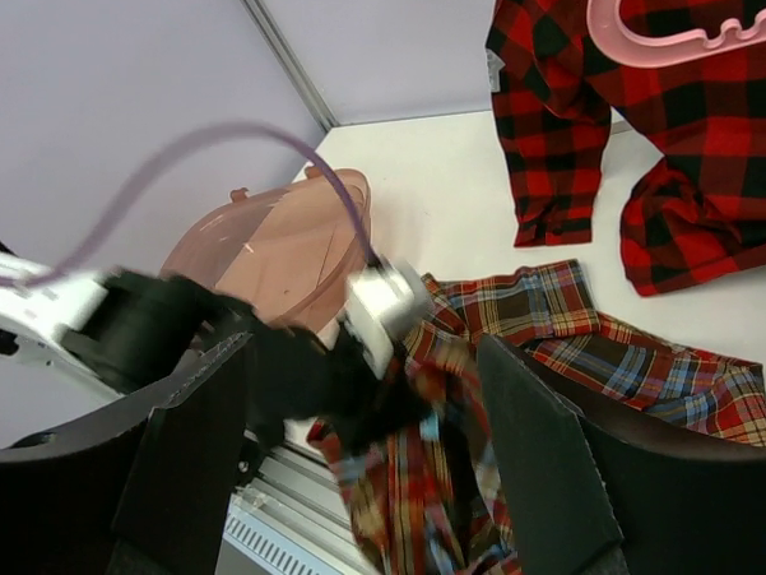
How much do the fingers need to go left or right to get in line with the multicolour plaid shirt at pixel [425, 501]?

Right by 55 millimeters.

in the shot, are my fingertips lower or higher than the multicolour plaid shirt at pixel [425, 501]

Higher.

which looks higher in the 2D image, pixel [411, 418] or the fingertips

The fingertips.

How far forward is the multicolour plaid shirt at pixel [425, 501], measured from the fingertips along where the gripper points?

58 millimeters.

